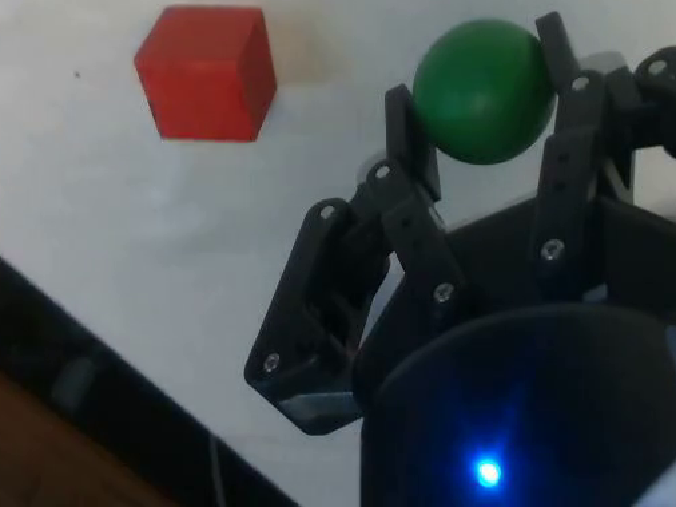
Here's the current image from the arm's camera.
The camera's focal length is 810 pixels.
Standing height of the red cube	50 mm
